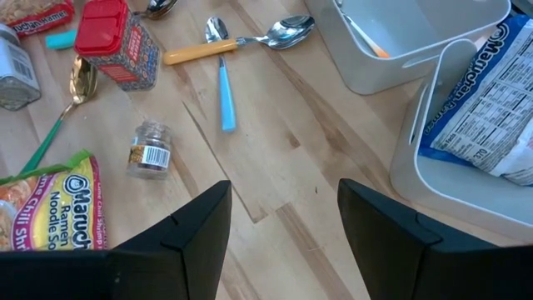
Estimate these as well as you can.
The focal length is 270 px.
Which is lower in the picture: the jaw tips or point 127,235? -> point 127,235
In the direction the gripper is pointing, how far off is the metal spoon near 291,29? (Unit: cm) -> 25.1 cm
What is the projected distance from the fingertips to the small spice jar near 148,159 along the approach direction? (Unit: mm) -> 151 mm
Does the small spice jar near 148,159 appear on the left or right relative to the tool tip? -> left
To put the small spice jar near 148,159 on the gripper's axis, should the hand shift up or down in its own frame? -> down
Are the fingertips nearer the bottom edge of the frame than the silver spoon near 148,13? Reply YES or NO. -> YES
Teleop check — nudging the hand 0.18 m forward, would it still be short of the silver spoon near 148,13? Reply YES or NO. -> YES
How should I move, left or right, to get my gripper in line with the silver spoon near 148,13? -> left
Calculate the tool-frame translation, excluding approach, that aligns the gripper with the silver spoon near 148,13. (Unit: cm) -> 16.8 cm to the left and 9.8 cm up
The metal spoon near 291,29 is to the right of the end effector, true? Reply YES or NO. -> YES
